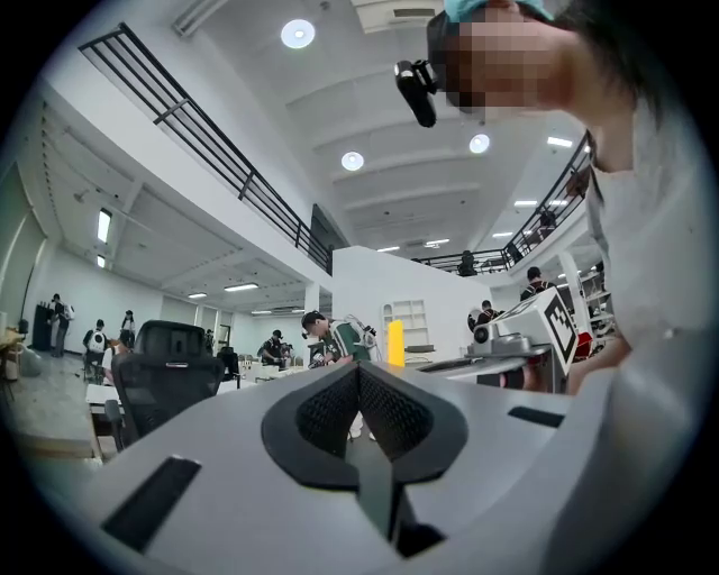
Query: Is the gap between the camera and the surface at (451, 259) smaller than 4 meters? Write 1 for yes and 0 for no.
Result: 0
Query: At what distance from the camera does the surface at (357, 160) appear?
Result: About 359.5 centimeters from the camera.
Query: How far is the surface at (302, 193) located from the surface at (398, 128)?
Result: My estimate is 301.1 centimeters.
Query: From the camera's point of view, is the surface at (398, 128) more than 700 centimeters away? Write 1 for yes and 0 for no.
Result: 0
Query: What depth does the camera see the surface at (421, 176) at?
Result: Looks like 463.9 centimeters.
